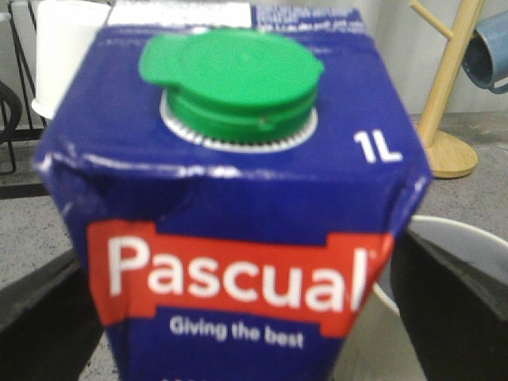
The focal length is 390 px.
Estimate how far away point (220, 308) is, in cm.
6.5
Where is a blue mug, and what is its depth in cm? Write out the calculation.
Location: (487, 67)
Endpoints: (484, 19), (484, 88)
Size in the image = 88 - 19 = 69 px
True size ~ 7.2 cm
Distance from the camera = focal length * true size / size in the image = 390 * 7.2 / 69 = 40.7 cm
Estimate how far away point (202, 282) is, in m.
0.06
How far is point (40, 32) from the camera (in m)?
0.30
